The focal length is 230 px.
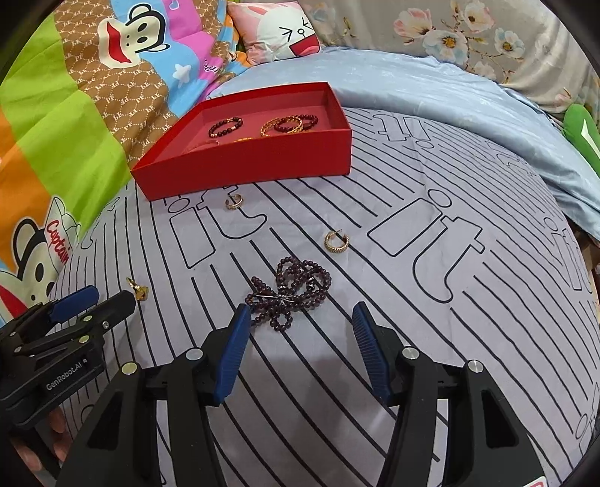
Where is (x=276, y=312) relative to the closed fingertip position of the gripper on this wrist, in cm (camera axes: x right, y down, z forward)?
(-1.7, 0.1, 1.3)

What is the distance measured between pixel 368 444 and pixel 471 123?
46.3 centimetres

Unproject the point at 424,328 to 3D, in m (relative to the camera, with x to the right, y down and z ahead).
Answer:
(0.076, 0.047, 0.124)

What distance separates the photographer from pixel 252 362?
0.411 feet

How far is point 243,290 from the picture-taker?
15.5 cm

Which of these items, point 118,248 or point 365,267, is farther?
point 118,248

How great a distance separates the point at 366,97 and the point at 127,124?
416 mm

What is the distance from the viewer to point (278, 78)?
1.332ft

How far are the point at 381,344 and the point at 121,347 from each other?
0.606ft

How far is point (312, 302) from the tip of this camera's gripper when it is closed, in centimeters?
1.5

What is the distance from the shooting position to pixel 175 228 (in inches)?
7.88

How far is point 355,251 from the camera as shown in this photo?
6.45 inches

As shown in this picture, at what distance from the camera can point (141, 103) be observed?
0.275 meters

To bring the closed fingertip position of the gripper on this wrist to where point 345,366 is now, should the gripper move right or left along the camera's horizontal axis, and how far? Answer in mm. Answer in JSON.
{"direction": "right", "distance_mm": 24}

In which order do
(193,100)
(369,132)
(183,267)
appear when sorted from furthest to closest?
(193,100) → (369,132) → (183,267)

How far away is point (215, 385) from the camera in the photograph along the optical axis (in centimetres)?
6.5

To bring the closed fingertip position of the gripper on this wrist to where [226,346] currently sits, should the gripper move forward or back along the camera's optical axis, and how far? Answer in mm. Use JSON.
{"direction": "back", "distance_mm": 46}

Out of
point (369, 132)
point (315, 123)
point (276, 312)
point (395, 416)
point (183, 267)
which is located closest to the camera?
point (395, 416)

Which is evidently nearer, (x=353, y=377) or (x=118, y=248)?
(x=353, y=377)

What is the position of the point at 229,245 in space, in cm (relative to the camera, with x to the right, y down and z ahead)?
(-5.7, -0.5, 18.0)

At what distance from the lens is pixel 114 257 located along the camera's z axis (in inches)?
7.41

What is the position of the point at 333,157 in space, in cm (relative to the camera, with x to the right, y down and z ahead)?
(3.0, -8.7, 20.0)

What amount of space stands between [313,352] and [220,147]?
184 mm

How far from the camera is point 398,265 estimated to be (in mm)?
153

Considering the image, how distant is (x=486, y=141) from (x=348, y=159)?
30.1 cm

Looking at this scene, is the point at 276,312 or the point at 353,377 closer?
the point at 353,377

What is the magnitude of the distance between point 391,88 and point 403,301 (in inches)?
16.23
